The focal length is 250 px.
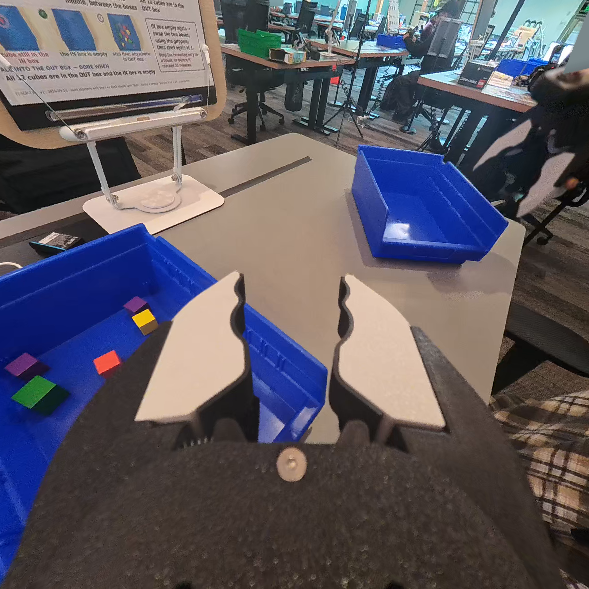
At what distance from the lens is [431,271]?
468mm

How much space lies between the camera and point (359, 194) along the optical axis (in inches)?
22.30

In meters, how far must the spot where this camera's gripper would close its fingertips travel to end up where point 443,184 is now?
0.60

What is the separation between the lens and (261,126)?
2.91 metres

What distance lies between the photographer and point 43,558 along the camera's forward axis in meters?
0.04

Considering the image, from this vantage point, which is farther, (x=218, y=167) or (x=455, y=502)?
(x=218, y=167)

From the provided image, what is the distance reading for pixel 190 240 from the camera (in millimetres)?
445

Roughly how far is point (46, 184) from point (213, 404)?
1380 mm

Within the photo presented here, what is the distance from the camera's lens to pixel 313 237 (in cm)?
49.5

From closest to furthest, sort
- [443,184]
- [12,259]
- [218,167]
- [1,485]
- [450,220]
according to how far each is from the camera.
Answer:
[1,485] < [12,259] < [450,220] < [443,184] < [218,167]

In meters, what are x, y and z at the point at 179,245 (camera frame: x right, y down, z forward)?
(-0.202, -0.085, 0.433)

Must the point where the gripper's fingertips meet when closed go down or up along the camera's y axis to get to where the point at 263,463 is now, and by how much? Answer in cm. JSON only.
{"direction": "down", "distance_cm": 4.3}

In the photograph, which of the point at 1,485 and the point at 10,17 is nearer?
the point at 1,485

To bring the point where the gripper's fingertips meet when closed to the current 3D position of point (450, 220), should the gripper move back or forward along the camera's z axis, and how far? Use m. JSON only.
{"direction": "forward", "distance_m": 0.395}

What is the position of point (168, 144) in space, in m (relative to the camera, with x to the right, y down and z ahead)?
(-1.222, -1.451, 2.397)

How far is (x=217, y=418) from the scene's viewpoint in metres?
0.07

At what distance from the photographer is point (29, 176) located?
2.995ft

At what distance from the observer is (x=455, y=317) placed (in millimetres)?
400

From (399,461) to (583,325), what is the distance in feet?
7.30

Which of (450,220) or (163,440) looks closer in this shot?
(163,440)

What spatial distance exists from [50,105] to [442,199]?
69.0 cm

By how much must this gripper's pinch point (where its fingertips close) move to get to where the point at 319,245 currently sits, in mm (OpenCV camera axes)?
(49, -84, 336)

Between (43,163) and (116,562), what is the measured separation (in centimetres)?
137.5

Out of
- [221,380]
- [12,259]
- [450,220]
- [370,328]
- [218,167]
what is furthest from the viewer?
[218,167]

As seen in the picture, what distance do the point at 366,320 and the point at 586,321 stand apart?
7.351ft

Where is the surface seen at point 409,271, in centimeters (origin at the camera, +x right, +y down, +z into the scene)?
(21.3, -4.3, 46.0)

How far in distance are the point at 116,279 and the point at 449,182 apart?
26.17 inches
